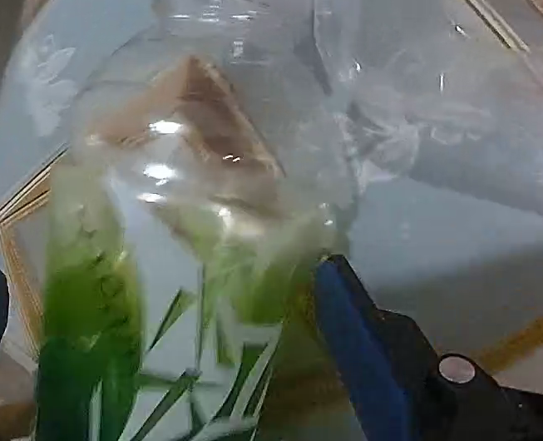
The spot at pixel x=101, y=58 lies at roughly eight inches from the camera.
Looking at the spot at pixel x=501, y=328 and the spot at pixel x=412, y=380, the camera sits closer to the spot at pixel x=412, y=380.
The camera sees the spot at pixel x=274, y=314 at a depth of four inches.
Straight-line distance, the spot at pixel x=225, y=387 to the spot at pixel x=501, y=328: three inches.
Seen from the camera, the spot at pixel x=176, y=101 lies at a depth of four inches.
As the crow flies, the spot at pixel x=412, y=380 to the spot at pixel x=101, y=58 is seven inches.
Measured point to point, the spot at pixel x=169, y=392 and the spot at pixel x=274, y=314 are one inch apart.
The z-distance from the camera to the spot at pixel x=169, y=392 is four inches.
